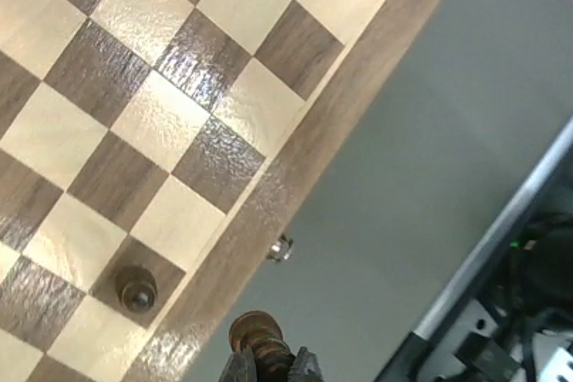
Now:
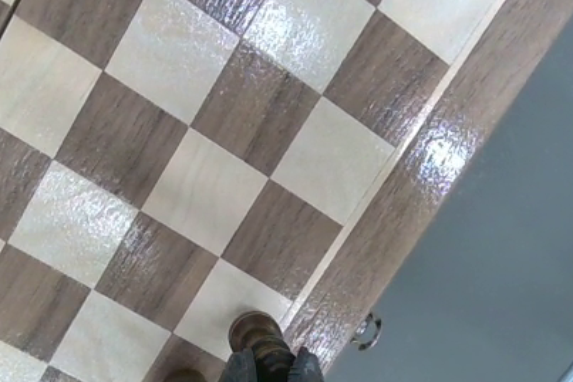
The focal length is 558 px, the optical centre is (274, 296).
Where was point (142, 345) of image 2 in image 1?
[103, 242]
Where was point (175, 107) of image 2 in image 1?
[142, 52]
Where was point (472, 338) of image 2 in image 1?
[362, 269]
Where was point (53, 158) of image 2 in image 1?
[42, 80]
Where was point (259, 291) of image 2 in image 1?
[200, 204]
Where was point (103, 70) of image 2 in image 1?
[88, 16]
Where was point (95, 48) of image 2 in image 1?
out of view
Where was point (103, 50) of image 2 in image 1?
[90, 1]
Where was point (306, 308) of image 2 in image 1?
[237, 220]
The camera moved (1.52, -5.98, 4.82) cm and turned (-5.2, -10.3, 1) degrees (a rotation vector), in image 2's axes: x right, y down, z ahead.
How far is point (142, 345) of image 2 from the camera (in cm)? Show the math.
In image 1: (103, 242)
Lens distortion: small
Corrected for the turn = (103, 242) rotated by (5.2, 10.3, -1) degrees = (205, 195)
Disparity in y = 195 - 345 = -150 px
Pixels from centre = 195 - 296 = -101 px
Depth = (focal length * move down - pixels from centre * move ahead) / disparity = (558 * (-5.98) - (-101) * 4.82) / (-150) = (-3336.84 - (-486.82)) / (-150) = -2850.02 / (-150) = 19.0 cm
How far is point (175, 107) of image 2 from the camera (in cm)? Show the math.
In image 1: (142, 52)
Lens distortion: small
Corrected for the turn = (142, 52) rotated by (5.2, 10.3, -1) degrees = (237, -2)
Disparity in y = -2 - 107 = -109 px
Pixels from centre = -2 - 296 = -298 px
Depth = (focal length * move down - pixels from centre * move ahead) / disparity = (558 * (-5.98) - (-298) * 4.82) / (-109) = (-3336.84 - (-1436.36)) / (-109) = -1900.48 / (-109) = 17.4 cm
